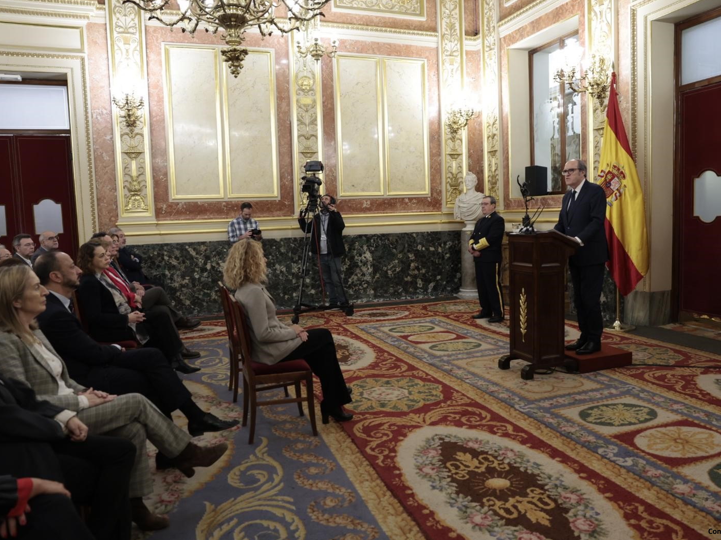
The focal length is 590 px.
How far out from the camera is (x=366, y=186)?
28.3 feet

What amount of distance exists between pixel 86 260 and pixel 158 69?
4.67m

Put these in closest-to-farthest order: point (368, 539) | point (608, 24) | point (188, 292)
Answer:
point (368, 539) → point (608, 24) → point (188, 292)

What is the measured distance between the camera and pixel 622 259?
6091 millimetres

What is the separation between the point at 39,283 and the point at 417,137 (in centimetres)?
705

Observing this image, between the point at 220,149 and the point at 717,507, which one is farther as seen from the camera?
the point at 220,149

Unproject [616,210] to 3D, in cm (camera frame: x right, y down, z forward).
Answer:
(270, -63, 612)

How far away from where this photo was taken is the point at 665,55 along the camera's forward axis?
6.18 m

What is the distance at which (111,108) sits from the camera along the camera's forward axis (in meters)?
7.52

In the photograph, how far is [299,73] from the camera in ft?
26.8

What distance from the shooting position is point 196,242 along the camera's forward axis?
25.9ft

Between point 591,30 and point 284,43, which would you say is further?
point 284,43

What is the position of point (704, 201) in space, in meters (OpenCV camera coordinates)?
(3.58, -0.71, 6.02)

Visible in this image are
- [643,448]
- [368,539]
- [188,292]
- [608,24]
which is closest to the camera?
[368,539]

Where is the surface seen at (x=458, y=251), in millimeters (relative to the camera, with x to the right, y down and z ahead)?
(1525, -291, 9081)

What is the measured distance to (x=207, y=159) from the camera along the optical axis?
795cm

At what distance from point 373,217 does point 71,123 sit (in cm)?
414

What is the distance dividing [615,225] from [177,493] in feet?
16.7

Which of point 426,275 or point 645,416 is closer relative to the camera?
point 645,416

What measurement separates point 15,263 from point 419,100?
7.24 meters

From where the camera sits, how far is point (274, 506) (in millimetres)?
2599

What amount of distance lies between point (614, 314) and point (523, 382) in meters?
2.69

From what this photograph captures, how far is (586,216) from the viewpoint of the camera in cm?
473
